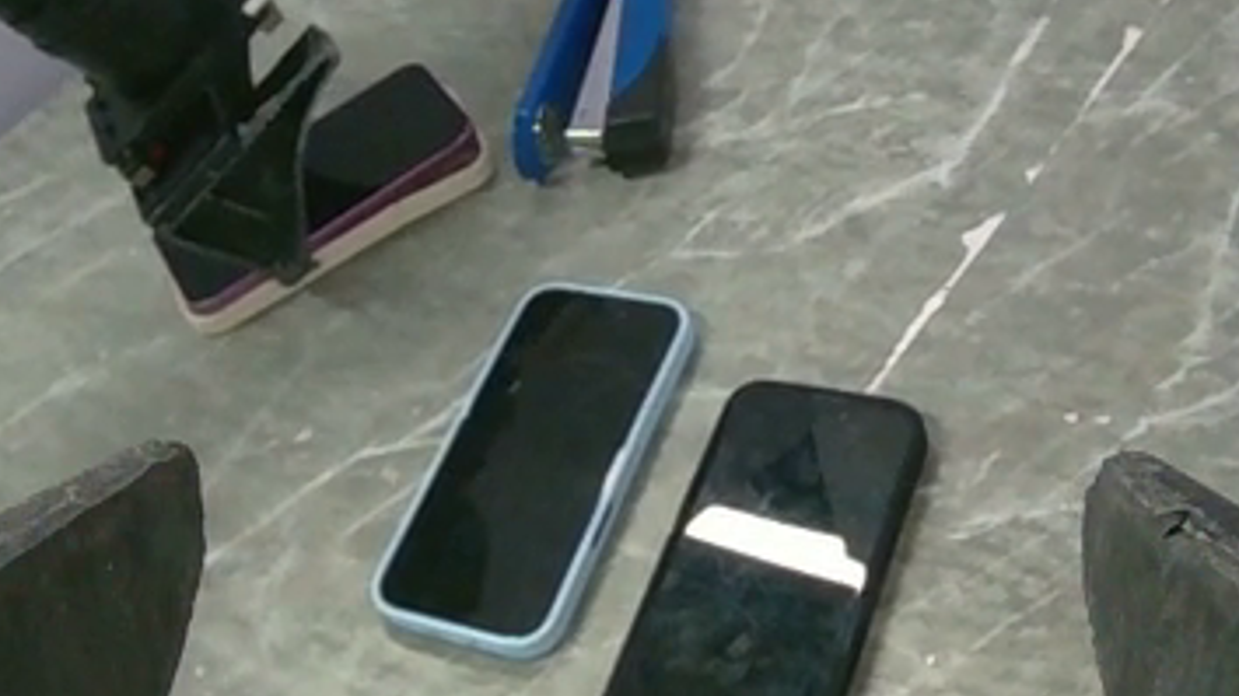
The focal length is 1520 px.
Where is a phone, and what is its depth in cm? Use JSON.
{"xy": [768, 578], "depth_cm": 50.6}
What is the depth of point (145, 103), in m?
0.586
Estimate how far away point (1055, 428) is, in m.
0.525
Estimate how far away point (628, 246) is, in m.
0.633
